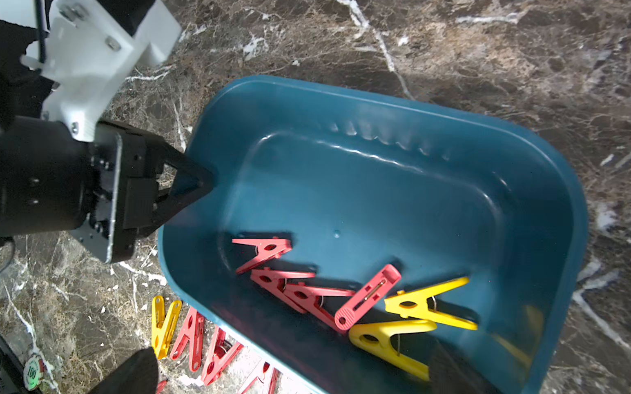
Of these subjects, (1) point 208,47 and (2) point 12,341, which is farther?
(2) point 12,341

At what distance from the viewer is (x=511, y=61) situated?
22.1cm

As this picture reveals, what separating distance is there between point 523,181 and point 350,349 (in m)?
0.150

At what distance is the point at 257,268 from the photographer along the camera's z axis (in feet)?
0.795

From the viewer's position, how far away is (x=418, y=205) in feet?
0.712

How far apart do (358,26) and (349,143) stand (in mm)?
112

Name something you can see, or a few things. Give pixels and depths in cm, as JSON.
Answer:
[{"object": "storage box", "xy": [370, 172], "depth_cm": 23.4}, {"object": "round green-white token", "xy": [32, 371], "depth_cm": 32.3}]

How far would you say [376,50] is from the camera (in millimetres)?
257

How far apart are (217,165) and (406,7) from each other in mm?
214

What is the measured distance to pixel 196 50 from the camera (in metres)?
0.335

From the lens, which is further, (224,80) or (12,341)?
(12,341)

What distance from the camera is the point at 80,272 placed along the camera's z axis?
332mm

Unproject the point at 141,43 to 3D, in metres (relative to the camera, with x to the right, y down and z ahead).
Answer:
(-0.097, -0.079, 0.147)

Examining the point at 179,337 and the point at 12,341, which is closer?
the point at 179,337

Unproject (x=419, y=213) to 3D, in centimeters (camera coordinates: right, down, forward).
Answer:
(7.8, 1.2, 21.6)

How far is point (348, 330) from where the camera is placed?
0.667 feet

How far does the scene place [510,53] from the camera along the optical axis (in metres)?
0.222

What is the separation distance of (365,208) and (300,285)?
0.259 ft
